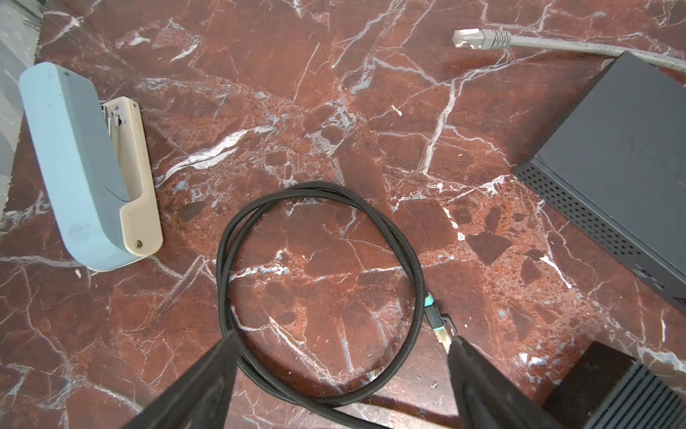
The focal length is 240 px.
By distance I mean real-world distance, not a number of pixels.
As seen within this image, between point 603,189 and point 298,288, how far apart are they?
0.224m

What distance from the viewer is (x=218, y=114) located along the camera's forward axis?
0.231 meters

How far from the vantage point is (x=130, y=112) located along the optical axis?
0.229m

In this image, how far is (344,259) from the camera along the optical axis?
19.8 cm

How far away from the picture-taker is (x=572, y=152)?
164 millimetres

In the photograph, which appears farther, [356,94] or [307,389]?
[356,94]

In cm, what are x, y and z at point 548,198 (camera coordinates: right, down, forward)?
(15.6, -1.1, 18.1)

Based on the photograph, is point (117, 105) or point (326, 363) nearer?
point (326, 363)

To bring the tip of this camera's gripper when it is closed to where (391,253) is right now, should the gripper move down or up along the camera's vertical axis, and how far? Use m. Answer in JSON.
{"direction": "up", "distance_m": 0.021}

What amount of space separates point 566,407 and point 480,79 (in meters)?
0.232

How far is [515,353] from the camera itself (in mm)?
174

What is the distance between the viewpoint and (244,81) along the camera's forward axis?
0.233 m

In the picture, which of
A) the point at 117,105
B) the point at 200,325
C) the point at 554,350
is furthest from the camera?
the point at 117,105

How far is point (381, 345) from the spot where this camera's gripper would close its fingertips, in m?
0.106

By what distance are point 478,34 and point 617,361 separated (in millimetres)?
234

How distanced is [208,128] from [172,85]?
0.062m

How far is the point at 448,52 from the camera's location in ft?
0.696

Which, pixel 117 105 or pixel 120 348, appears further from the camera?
pixel 117 105

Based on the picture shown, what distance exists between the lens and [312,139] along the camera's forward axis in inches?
8.50

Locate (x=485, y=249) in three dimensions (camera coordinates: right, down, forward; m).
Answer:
(0.111, 0.026, 0.186)

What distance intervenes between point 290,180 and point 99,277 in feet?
0.645

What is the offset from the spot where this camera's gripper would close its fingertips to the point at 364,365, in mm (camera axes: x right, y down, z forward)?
(19, 58, 90)

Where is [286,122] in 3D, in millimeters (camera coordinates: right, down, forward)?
(-50, -78, 221)

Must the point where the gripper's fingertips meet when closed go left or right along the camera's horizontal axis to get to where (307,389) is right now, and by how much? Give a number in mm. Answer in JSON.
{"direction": "left", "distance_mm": 26}

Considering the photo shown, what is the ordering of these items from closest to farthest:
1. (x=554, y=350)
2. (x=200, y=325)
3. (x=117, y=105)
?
(x=554, y=350) → (x=200, y=325) → (x=117, y=105)

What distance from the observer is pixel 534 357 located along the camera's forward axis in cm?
17.2

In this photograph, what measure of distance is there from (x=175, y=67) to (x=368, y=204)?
237 mm
